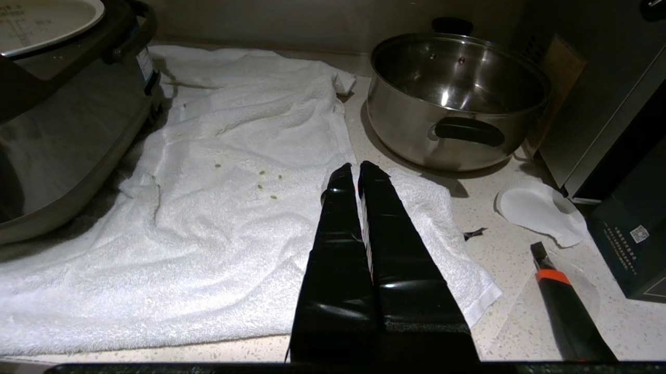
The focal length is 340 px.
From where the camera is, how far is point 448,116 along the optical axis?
398mm

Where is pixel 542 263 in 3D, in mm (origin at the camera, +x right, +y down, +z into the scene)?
(247, 88, 389)

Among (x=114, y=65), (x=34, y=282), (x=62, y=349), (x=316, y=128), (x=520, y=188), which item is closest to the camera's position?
(x=62, y=349)

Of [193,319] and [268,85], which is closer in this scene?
[193,319]

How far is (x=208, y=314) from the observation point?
0.310 m

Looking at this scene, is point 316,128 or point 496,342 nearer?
point 496,342

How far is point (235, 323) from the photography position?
304mm

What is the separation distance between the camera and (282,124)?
0.528 meters

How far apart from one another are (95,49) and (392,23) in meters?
0.493

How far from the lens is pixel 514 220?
43.2 cm

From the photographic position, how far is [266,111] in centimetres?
53.8

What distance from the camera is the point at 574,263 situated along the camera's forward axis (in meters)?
0.399

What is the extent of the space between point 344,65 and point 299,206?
1.238ft

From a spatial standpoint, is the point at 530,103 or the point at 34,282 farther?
the point at 530,103

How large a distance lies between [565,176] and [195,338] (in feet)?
1.564

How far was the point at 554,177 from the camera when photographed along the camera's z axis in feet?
1.513

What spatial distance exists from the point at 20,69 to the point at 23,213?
0.137 metres

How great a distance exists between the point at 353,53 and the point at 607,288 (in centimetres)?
56.6

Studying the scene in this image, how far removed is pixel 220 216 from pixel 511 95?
472mm

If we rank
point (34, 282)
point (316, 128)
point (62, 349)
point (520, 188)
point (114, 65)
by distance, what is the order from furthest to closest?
point (316, 128) > point (520, 188) > point (114, 65) > point (34, 282) > point (62, 349)

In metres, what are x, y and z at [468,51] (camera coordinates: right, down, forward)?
(0.229, -0.233, 0.563)

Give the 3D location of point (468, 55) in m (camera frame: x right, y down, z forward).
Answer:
(0.230, -0.227, 0.565)

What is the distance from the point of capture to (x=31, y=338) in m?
0.293
